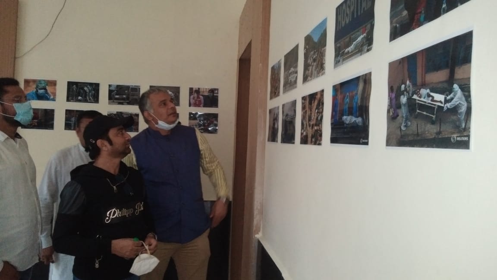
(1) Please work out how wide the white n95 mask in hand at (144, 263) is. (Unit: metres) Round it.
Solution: 0.1 meters
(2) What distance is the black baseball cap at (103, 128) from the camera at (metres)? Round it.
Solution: 1.8 meters
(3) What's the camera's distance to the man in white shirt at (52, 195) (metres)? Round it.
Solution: 2.1 meters
